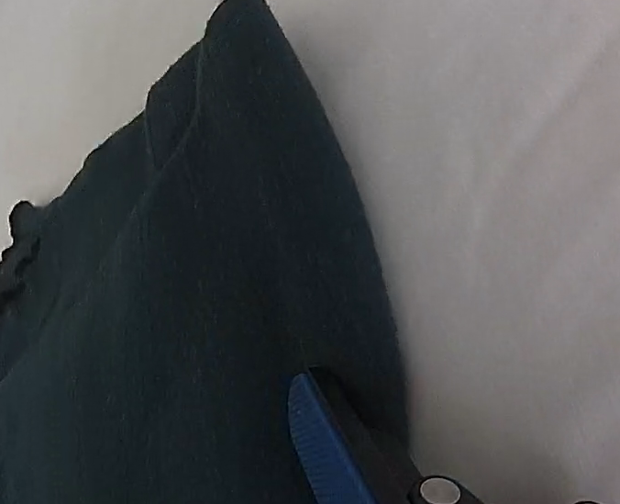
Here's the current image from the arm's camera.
What is the distance between the camera and the spot at <417, 234>? A rough figure will do.
=> ~14 cm
is the spot at <595, 494> more distant from the lens than the spot at <417, 294>
=> No
I need to know which is nearer the camera, the spot at <387, 451> or the spot at <276, 339>.
=> The spot at <387, 451>
How far does the camera sit from the spot at <206, 364>? A rough figure will do.
=> ~17 cm
What's the spatial distance between the spot at <595, 494> and the spot at <387, 451>? A rough figure will do.
=> ~5 cm
What depth does the camera see the spot at <203, 278> at? A rough figure will do.
=> ~17 cm
What's the 3D distance the spot at <417, 234> to the spot at <276, 339>? A rough figure will do.
=> ~5 cm
